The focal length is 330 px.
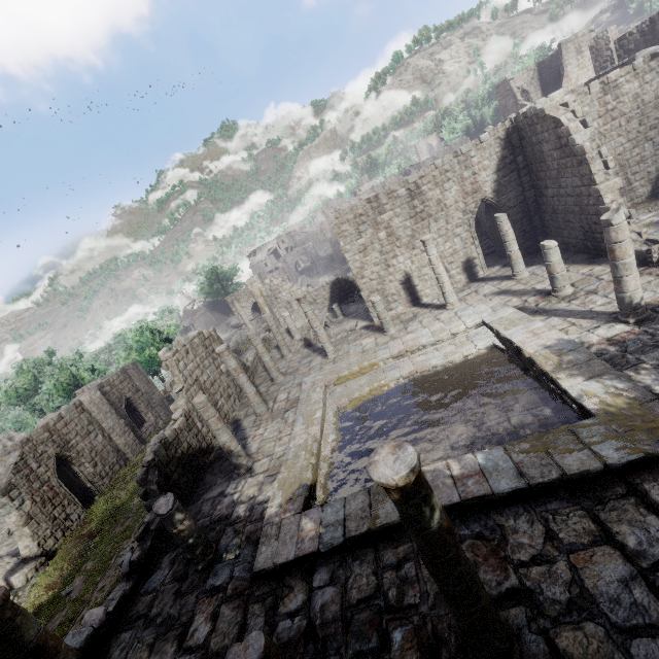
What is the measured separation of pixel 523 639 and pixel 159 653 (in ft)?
25.7

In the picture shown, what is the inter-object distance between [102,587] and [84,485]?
35.2 feet

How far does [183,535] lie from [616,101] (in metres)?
25.6

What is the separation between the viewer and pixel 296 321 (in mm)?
28359

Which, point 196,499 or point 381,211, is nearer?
point 196,499

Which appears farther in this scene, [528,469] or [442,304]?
[442,304]

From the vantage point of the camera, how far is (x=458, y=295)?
18.4 meters

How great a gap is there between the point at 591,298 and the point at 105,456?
95.9 feet

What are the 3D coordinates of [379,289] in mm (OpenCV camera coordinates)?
(2965, -2354, 19562)

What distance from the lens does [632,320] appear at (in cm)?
966

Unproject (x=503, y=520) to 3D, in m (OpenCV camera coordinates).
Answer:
(3.40, 3.74, 6.45)

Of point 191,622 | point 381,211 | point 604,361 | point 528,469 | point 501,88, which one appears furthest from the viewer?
point 501,88

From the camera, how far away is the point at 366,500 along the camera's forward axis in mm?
8070

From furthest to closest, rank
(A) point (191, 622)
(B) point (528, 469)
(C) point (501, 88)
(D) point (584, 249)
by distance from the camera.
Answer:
(C) point (501, 88) > (D) point (584, 249) > (A) point (191, 622) > (B) point (528, 469)

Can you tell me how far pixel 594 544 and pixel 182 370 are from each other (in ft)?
50.3

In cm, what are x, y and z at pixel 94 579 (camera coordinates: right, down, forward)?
(-1011, 1073, 1416)

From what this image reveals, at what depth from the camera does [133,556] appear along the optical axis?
397 inches

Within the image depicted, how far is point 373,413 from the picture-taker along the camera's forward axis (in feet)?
40.9

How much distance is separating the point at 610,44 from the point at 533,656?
35.8m

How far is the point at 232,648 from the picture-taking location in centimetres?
661

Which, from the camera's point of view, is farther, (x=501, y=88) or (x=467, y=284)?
(x=501, y=88)

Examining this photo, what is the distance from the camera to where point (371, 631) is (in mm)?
5910

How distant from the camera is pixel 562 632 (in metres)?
4.75
